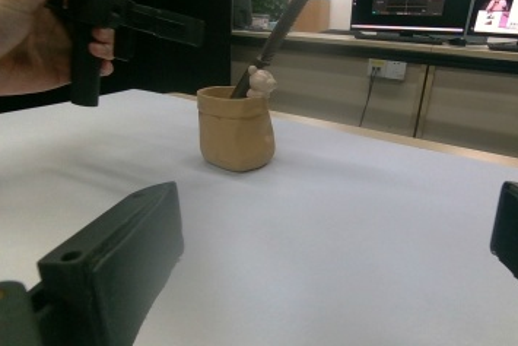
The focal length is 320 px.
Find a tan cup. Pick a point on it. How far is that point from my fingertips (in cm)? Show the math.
Where the fingertips would meet: pixel (332, 189), depth ≈ 11.2 cm
Tan cup: pixel (238, 143), depth ≈ 32.5 cm
Ahead = object depth - fingertip depth = 32.5 - 11.2 = 21.3 cm
Right of the fingertips ≈ -7.9 cm
Down from the fingertips ≈ -3.4 cm
Straight-line distance = sqrt(ahead^2 + right^2 + down^2) = sqrt(21.3^2 + (-7.9)^2 + (-3.4)^2) = 23.0 cm
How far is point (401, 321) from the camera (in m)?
0.18
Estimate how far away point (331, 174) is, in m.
0.34
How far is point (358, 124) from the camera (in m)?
1.60
